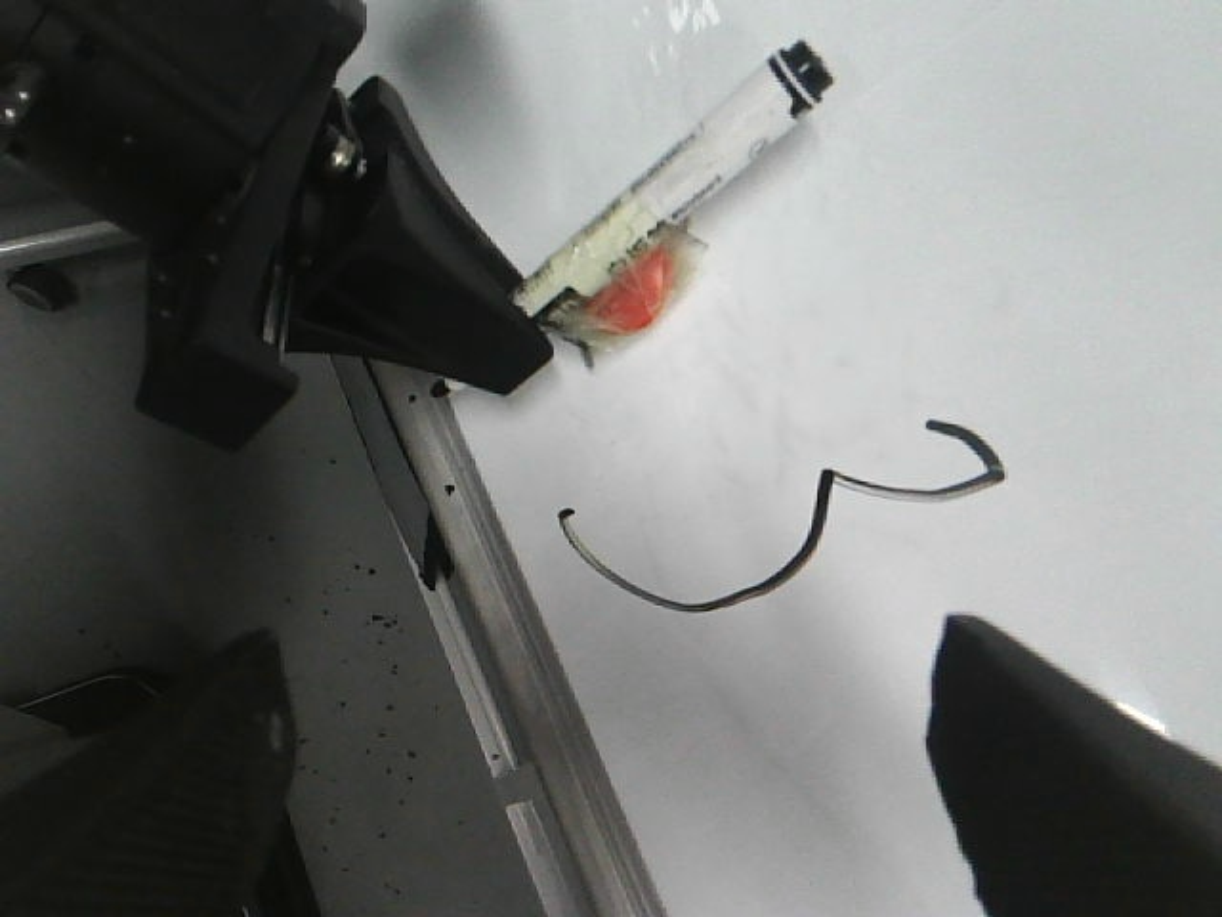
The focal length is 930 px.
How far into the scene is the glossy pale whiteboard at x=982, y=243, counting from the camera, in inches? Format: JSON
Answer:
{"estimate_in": 8.8}
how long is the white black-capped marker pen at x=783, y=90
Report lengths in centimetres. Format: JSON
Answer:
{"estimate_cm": 9.4}
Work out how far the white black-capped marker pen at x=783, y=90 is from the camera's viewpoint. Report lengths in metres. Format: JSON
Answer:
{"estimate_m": 0.221}
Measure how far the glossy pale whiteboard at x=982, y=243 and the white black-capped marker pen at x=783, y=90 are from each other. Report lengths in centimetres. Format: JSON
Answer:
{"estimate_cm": 5.9}
